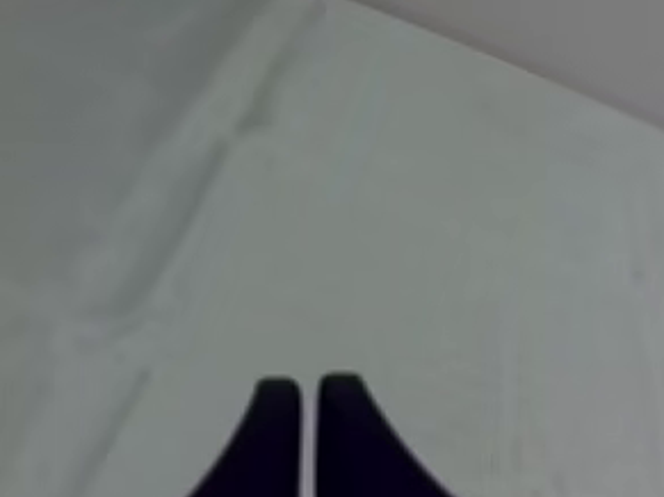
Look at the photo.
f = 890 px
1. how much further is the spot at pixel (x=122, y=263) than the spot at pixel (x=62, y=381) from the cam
0.058 m
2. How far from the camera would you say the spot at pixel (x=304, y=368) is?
0.372 m
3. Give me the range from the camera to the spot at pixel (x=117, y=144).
0.444 m
